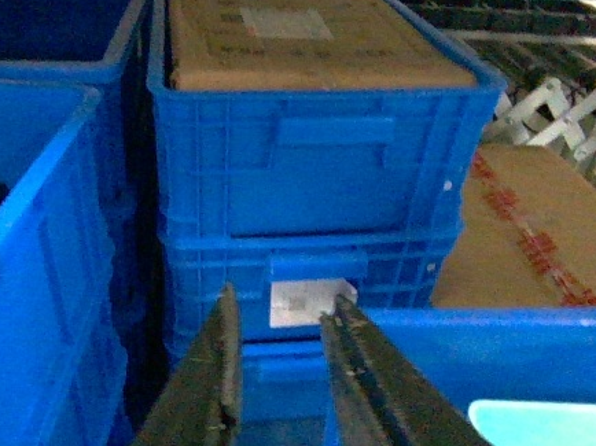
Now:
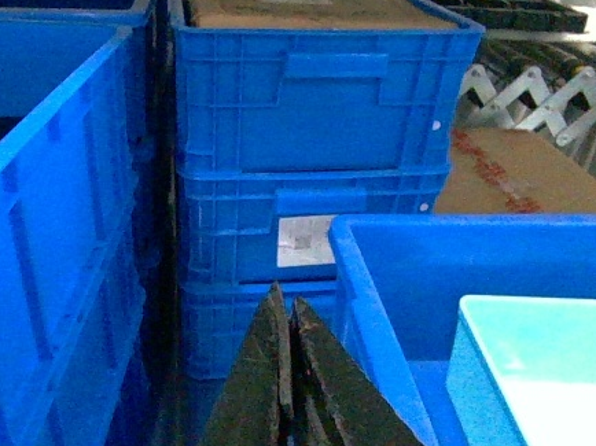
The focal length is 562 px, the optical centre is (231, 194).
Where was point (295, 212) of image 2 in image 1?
[290, 278]
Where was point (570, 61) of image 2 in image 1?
[593, 70]
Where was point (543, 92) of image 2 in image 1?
[562, 105]
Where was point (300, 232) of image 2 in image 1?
[294, 294]
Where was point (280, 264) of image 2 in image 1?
[273, 324]
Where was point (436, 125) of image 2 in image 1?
[447, 186]
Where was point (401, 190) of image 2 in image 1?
[406, 252]
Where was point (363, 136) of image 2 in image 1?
[365, 199]
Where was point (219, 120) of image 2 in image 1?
[203, 186]
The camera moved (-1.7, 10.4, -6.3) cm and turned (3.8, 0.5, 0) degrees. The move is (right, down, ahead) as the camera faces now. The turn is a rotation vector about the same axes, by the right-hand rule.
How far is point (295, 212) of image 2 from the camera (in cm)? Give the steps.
In image 1: (290, 278)
Lens distortion: small
Corrected for the turn = (290, 278) rotated by (-3.8, -0.5, 0) degrees = (286, 316)
Disparity in y = 316 - 212 = 104 px
Pixels from centre = 316 - 194 = 122 px
Depth = (focal length · move down - pixels from centre · move ahead) / disparity = (562 · 10.4 - 122 · (-6.3)) / 104 = (5844.8 - (-768.6)) / 104 = 6613.4 / 104 = 63.6 cm
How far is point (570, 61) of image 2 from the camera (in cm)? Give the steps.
In image 1: (593, 70)
Lens distortion: small
Corrected for the turn = (593, 70) rotated by (-3.8, -0.5, 0) degrees = (582, 109)
Disparity in y = 109 - 61 = 48 px
Pixels from centre = 109 - 194 = -85 px
Depth = (focal length · move down - pixels from centre · move ahead) / disparity = (562 · 10.4 - (-85) · (-6.3)) / 48 = (5844.8 - 535.5) / 48 = 5309.3 / 48 = 110.6 cm
